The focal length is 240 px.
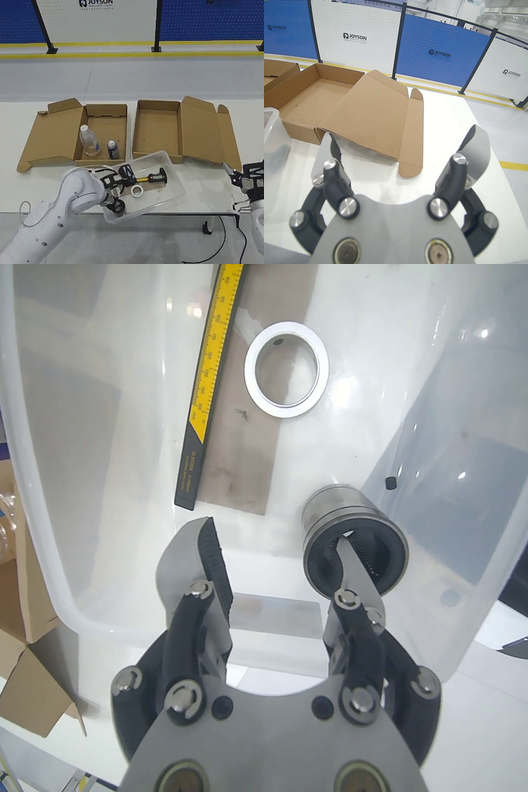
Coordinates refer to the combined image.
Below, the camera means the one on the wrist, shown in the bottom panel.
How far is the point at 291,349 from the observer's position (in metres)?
0.147

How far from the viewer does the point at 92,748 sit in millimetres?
392

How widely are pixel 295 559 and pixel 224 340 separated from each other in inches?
6.16

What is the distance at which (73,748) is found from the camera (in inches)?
16.03

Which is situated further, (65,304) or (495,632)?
(495,632)

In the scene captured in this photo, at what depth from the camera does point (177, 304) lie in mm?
149

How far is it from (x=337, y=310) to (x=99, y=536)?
0.818 feet

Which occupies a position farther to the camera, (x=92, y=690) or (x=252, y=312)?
(x=92, y=690)

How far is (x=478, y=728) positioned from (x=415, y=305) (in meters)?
1.911

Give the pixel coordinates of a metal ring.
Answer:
(254,376)

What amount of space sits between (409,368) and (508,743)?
7.201ft

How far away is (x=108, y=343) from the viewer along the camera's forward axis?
0.163 metres

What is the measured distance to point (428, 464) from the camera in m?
0.142

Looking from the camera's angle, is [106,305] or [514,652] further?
[514,652]

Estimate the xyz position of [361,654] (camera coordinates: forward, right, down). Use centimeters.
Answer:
(7.0, 3.0, 3.8)

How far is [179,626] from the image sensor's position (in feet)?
0.266

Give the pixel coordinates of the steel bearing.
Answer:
(329, 509)

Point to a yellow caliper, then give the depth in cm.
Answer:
(209, 374), 15.2 cm

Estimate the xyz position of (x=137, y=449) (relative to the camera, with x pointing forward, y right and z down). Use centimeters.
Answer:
(18.6, -9.7, -6.0)

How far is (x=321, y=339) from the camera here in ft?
0.471
